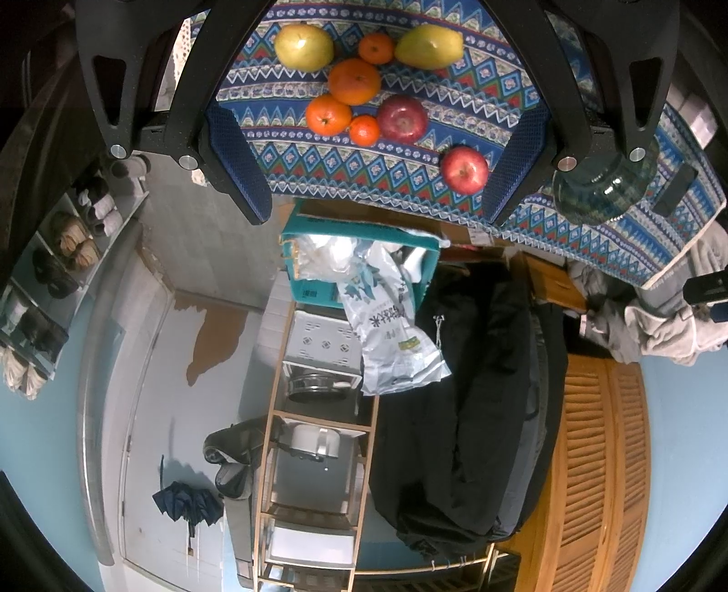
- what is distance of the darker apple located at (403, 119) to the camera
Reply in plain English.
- Close to 0.299 m.
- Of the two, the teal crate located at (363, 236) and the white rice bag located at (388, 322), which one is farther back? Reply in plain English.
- The more distant is the white rice bag.
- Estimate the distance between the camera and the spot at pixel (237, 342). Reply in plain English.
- Depth: 1.492 m.
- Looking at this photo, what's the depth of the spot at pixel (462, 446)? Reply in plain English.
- Close to 0.562 m.
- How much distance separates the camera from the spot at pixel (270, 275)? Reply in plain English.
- The spot at pixel (270, 275) sits about 1.332 m away.
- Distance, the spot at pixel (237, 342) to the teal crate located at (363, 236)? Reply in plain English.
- About 1.269 m apart.
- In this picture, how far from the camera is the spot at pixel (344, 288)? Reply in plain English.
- About 0.718 m from the camera.
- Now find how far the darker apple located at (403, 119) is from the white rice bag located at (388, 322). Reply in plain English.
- About 0.458 m apart.
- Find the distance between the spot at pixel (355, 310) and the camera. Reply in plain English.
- It's roughly 0.725 m from the lens.
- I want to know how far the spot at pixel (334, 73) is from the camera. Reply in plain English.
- It's 0.258 m away.
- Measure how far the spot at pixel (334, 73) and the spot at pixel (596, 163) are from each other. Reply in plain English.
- roughly 0.430 m
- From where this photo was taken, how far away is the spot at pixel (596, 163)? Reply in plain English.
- 0.323 m or so.
